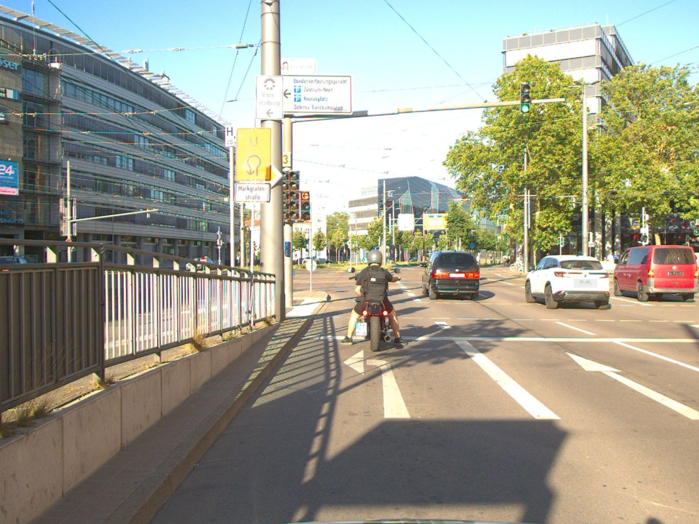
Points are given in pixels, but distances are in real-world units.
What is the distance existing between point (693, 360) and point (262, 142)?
7598mm

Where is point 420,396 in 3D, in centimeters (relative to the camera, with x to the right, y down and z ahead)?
(78, 141, 773)

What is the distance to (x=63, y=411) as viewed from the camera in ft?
13.8

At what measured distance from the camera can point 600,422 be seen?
256 inches

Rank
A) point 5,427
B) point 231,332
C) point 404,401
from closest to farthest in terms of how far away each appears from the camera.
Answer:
point 5,427 → point 404,401 → point 231,332

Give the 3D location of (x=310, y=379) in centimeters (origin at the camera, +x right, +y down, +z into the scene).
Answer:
(-47, 138, 870)

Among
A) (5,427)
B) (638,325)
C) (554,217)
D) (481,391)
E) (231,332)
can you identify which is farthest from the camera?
(554,217)

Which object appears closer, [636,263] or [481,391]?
[481,391]

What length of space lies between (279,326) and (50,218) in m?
73.6

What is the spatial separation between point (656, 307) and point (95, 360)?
20060 millimetres

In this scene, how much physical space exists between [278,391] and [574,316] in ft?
39.3

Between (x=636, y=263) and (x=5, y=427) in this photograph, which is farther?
(x=636, y=263)

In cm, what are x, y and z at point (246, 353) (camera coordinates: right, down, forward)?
(-145, 123, 1004)

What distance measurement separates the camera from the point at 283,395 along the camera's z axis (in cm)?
777

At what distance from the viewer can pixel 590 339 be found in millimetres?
13122

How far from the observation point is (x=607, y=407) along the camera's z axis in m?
7.14

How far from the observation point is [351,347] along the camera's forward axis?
1171 centimetres

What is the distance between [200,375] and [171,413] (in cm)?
118

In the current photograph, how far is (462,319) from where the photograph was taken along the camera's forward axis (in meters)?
16.8

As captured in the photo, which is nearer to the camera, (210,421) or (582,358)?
(210,421)

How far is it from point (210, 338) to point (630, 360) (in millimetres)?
6140

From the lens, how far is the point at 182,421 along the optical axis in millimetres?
5961

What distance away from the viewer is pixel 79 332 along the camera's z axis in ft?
15.4
